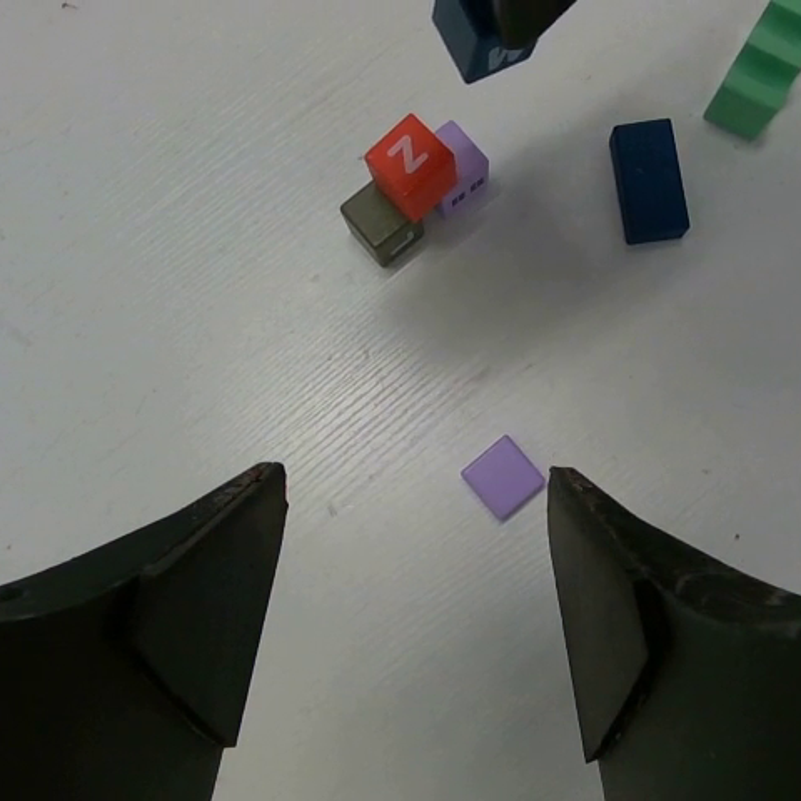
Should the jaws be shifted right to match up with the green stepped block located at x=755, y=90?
yes
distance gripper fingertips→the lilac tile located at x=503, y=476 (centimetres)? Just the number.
17.7
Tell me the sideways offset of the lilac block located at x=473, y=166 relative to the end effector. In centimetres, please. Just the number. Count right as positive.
+2.2
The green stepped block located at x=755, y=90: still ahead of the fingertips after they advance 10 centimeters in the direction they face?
yes
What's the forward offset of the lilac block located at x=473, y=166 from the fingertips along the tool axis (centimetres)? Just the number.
21.0
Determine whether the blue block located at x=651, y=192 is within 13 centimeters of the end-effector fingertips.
no
